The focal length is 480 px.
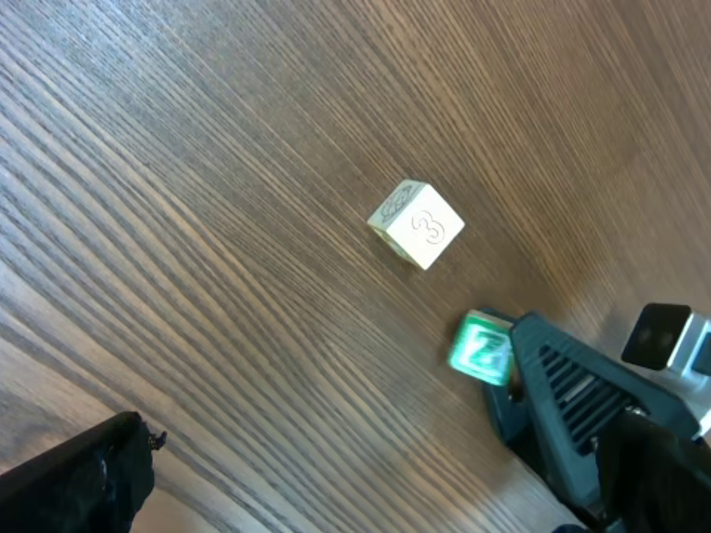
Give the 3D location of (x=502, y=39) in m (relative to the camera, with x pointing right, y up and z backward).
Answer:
(0.077, 0.119, -0.246)

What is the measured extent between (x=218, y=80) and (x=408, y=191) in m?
0.097

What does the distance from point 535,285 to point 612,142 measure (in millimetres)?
98

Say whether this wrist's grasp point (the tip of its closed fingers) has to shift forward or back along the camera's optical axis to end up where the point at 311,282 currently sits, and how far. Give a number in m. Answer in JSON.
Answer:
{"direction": "forward", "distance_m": 0.150}

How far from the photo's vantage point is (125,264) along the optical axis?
0.711 ft

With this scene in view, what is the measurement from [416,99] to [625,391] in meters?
0.168

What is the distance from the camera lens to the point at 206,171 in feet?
0.714

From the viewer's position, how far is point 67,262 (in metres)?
0.210

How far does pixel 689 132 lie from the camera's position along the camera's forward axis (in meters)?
0.301

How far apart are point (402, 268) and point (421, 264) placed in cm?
3.1

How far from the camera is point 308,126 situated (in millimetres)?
226

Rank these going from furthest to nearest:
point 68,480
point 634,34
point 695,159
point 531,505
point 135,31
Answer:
point 531,505, point 695,159, point 634,34, point 135,31, point 68,480

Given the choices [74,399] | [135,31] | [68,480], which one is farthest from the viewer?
[74,399]

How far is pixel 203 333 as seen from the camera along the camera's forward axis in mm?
235

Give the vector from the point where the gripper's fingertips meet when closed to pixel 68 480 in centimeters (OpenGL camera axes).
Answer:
(-4.8, 0.1, 2.0)

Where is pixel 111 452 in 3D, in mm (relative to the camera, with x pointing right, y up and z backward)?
(-43, -33, -86)

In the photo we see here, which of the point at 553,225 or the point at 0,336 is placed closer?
the point at 0,336

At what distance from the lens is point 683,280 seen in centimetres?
33.3

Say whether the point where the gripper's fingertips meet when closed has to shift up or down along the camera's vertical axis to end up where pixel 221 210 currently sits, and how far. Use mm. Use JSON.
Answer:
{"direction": "up", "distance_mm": 59}

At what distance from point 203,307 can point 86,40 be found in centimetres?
11.9

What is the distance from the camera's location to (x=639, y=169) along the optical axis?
0.968 ft

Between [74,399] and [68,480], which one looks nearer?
[68,480]

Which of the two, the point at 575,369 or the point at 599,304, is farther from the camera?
the point at 599,304

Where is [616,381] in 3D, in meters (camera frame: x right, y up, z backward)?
(0.115, -0.051, -0.204)

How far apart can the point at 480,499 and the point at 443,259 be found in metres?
0.174

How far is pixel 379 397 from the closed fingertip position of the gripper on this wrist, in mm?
184

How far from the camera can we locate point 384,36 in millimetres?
227
